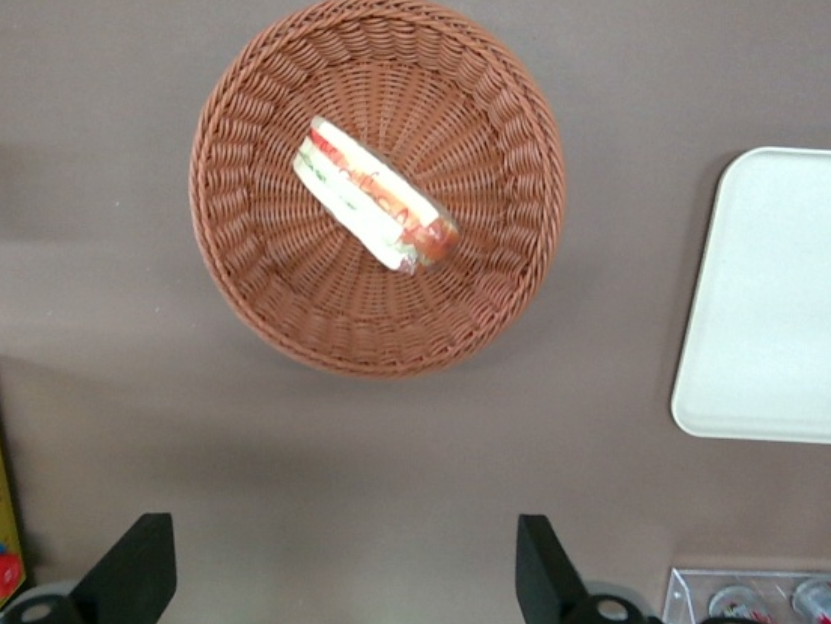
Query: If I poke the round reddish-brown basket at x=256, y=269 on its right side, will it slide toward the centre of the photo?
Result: no
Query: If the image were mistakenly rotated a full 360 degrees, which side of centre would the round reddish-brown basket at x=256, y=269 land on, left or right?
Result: left
